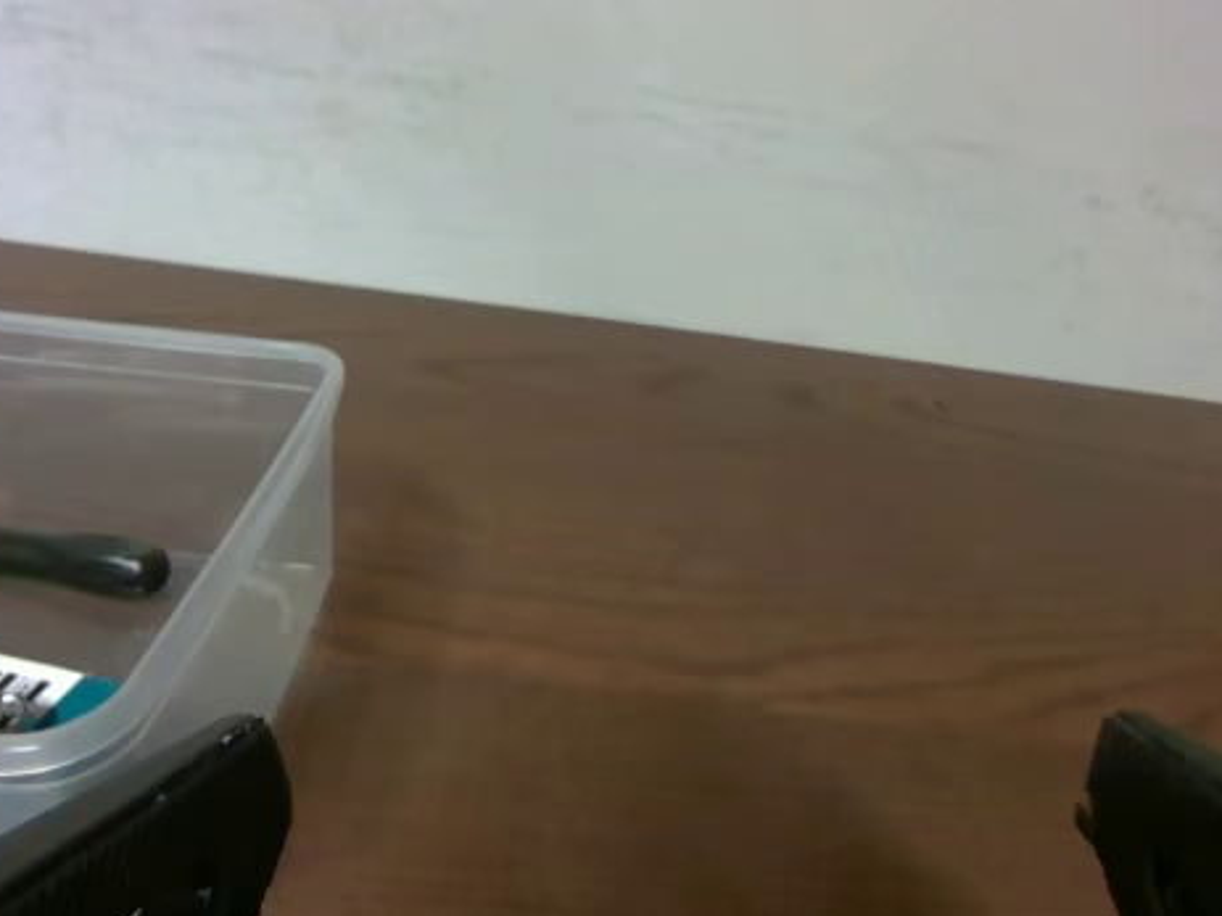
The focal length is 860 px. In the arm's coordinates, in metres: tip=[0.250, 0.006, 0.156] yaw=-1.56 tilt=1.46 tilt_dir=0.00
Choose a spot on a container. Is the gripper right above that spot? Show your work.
Container: at (40, 423)
Spot straight below the gripper: below the image
Error right in the image: about -0.232 m
Error up in the image: about 0.220 m
Image right, in the arm's axes = (cos(yaw), sin(yaw)) = (cos(-1.56), sin(-1.56)) = (0.011, -1.000)
Image up, in the arm's axes = (-sin(yaw), cos(yaw)) = (1.000, 0.011)
Move = error right * image right + error up * image up = -0.232 * (0.011, -1.000) + 0.220 * (1.000, 0.011) = (0.217, 0.234) m
Target = tip + move = (0.250, 0.006) + (0.217, 0.234) = (0.467, 0.240) m
Distance to move = sqrt(0.217^2 + 0.234^2) = 0.319 m
Lined up (within 0.02 m)? 0.319 >= 0.02, so no
